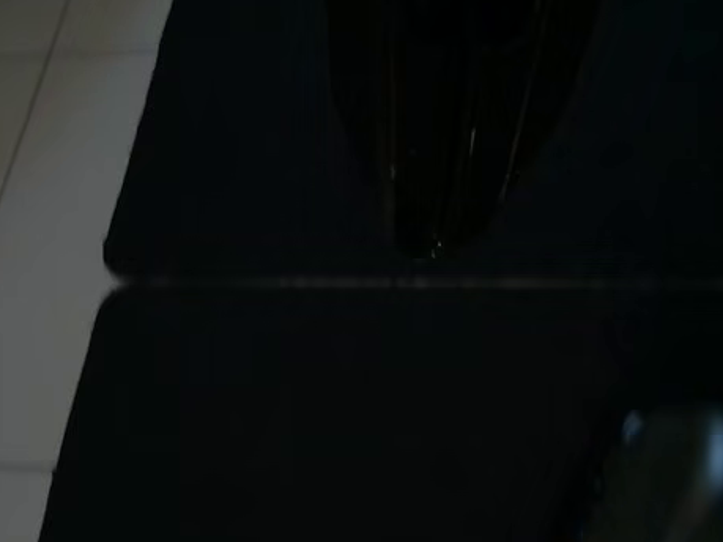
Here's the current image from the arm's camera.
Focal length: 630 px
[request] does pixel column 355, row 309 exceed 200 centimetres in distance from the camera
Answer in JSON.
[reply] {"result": false}
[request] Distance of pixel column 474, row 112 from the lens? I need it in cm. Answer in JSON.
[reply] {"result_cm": 7.2}
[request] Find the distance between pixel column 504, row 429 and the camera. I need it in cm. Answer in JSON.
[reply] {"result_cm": 57.2}
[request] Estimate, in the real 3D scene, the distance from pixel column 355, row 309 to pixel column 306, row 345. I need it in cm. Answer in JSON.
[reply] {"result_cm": 6.4}
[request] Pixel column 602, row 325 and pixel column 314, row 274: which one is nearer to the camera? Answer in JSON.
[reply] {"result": "pixel column 602, row 325"}
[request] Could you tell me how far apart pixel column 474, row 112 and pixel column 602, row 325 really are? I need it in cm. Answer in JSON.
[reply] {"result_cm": 56.5}
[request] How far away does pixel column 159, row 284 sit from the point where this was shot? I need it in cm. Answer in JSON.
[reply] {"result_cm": 73.8}
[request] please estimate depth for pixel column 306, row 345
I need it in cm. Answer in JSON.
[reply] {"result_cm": 65.3}
